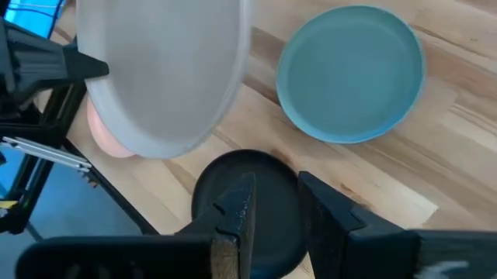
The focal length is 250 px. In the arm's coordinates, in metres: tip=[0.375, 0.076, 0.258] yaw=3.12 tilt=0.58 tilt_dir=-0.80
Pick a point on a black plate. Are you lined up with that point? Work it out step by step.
Black plate: at (277, 205)
Where the gripper would land: (342, 160)
Offset right in the image ≈ -0.093 m
Offset up in the image ≈ -0.070 m
Image right, in the arm's axes = (cos(yaw), sin(yaw)) = (cos(3.12), sin(3.12)) = (-1.000, 0.022)
Image up, in the arm's axes = (-sin(yaw), cos(yaw)) = (-0.022, -1.000)
Move = offset right × image right + offset up × image up = -0.093 × (-1.000, 0.022) + (-0.070) × (-0.022, -1.000) = (0.095, 0.068) m
Target = tip + move = (0.375, 0.076) + (0.095, 0.068) = (0.470, 0.144) m
Distance to move = √(0.095² + 0.068²) = 0.117 m
Lined up (within 0.02 m)? 0.117 ≥ 0.02, so no
